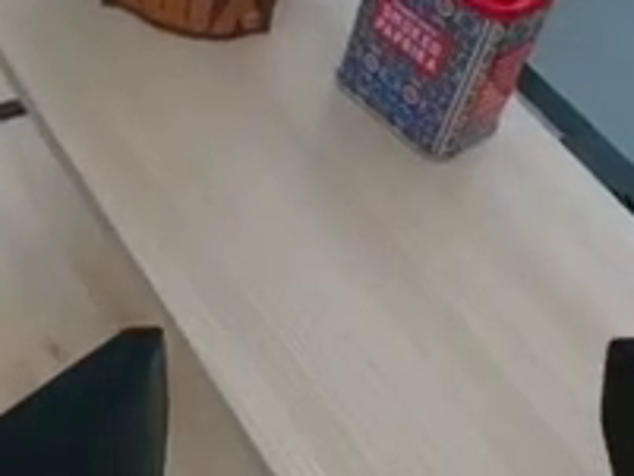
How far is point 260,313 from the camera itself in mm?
353

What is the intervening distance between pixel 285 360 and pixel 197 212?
0.069 metres

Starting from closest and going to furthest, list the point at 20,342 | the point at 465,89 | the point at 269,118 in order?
1. the point at 465,89
2. the point at 269,118
3. the point at 20,342

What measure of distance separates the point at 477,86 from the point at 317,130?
0.068 meters

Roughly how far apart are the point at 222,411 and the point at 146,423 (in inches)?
9.62

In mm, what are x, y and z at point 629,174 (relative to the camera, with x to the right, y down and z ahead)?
(546, -111, 1801)

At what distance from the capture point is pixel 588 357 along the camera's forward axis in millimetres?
370

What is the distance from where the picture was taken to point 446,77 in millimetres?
391

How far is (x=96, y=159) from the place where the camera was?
15.03 inches

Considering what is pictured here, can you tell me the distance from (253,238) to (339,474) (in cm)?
9.6

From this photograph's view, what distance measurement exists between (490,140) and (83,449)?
0.375 meters

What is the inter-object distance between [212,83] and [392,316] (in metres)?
0.129

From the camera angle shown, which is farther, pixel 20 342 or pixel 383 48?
pixel 20 342

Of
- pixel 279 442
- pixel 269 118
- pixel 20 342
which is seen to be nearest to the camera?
pixel 279 442

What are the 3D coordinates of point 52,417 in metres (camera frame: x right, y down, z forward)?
(-0.021, 0.014, 0.082)

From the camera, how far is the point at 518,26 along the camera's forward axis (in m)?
0.375

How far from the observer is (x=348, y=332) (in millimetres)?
355

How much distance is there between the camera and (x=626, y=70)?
200.4 centimetres

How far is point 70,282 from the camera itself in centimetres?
52.0

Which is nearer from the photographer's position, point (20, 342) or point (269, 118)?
point (269, 118)

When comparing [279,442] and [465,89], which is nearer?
[279,442]

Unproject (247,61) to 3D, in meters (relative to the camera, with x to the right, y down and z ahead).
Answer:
(-0.030, -0.076, 0.436)

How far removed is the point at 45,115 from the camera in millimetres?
391
